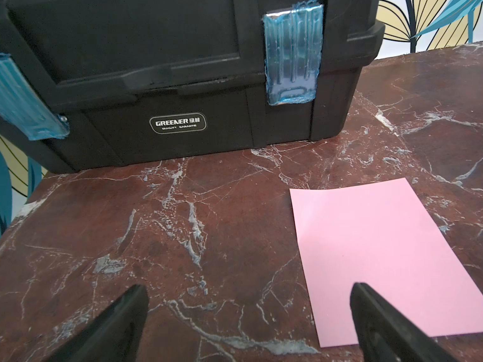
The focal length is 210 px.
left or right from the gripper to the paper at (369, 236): right
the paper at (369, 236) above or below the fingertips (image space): above
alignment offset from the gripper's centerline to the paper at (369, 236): 10.6 centimeters to the right, then 4.3 centimeters down
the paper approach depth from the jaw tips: 7.9 centimeters
